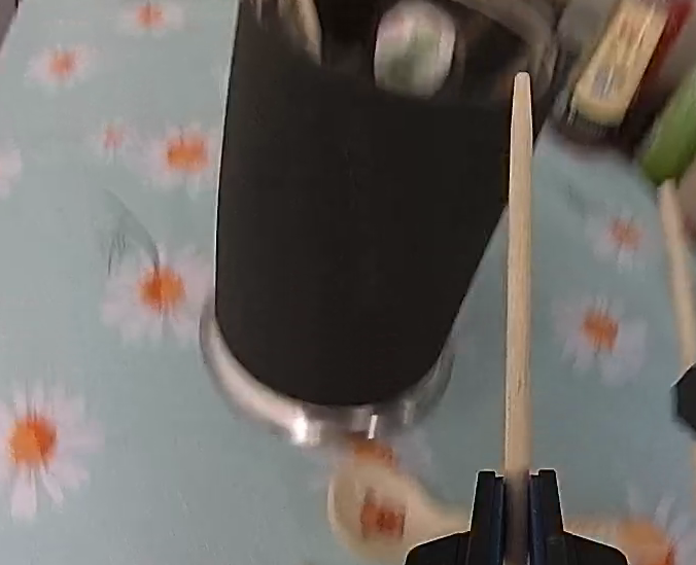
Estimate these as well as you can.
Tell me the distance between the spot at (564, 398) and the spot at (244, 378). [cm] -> Close to 15.4 cm.
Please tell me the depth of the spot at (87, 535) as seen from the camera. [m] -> Roughly 0.218 m.
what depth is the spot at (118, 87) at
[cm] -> The camera is 41.5 cm from the spot at (118, 87).
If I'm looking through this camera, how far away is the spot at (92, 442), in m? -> That's 0.246 m.
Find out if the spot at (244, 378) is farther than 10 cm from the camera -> Yes.
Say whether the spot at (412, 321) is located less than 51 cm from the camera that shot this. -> Yes.
